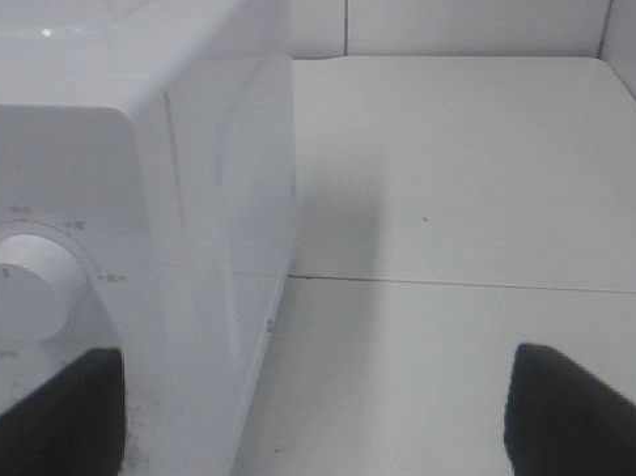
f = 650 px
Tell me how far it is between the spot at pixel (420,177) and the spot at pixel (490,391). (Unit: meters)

About 0.306 m

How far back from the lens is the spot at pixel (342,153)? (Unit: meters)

About 0.751 m

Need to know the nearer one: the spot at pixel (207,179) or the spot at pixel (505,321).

The spot at pixel (207,179)

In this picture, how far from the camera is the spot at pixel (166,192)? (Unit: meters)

About 0.247 m

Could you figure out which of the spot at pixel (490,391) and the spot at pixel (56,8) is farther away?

The spot at pixel (490,391)

